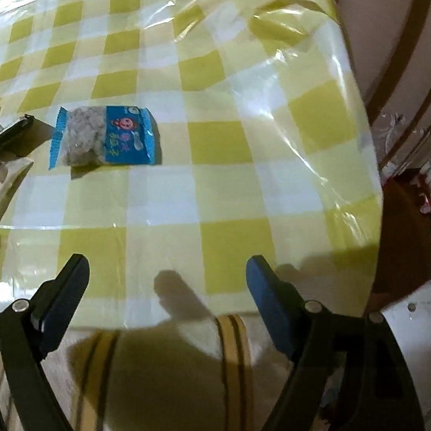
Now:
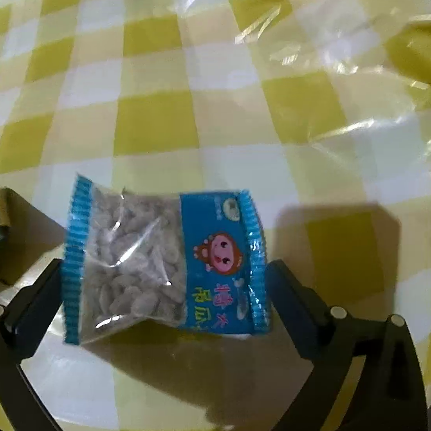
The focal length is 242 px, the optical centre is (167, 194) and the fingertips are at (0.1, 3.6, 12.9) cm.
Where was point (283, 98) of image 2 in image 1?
[190, 69]
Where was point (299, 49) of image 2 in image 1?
[204, 40]
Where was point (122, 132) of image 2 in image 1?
[97, 89]
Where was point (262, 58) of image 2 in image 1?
[182, 48]
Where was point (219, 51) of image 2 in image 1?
[160, 48]
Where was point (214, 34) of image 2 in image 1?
[159, 39]
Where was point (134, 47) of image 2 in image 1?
[111, 49]
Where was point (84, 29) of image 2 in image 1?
[82, 37]
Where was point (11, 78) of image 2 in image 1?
[32, 65]
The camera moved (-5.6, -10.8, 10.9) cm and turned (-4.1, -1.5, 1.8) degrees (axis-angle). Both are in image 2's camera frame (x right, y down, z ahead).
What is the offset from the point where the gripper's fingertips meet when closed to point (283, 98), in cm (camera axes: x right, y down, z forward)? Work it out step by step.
Same point in image 1: (190, 69)
Lens distortion: too large to triangulate
Depth by eye ≈ 15.4 cm
Right of the camera ≈ 8.5 cm
Down from the camera ≈ -7.1 cm
Offset = (right, down, depth) - fingertips = (8.5, -7.1, 15.4) - (0.1, 3.6, 12.9) = (8.4, -10.7, 2.5) cm
Between the fingers? no
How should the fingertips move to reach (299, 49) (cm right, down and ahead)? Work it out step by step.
Same point in image 1: (204, 40)
Lens distortion: too large to triangulate
Depth by eye ≈ 14.5 cm
Right of the camera ≈ 10.4 cm
Down from the camera ≈ -11.5 cm
Offset = (right, down, depth) - fingertips = (10.4, -11.5, 14.5) - (0.1, 3.6, 12.9) = (10.3, -15.1, 1.6) cm
Between the fingers? no
